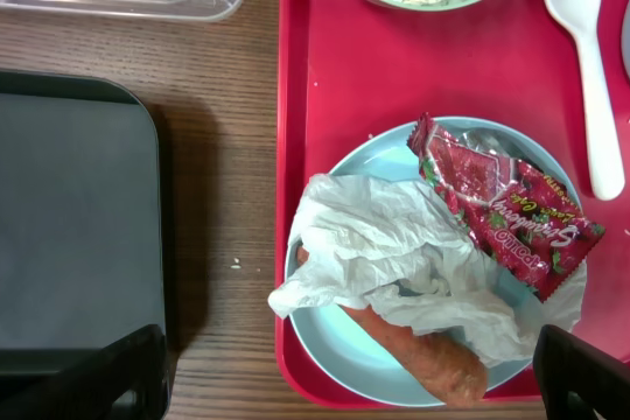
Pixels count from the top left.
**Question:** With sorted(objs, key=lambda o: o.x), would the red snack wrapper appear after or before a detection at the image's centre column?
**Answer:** After.

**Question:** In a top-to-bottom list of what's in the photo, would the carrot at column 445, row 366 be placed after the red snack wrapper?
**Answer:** Yes.

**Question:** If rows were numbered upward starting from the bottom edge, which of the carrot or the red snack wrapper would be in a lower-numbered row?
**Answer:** The carrot.

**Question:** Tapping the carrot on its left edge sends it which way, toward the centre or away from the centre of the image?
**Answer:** Away from the centre.

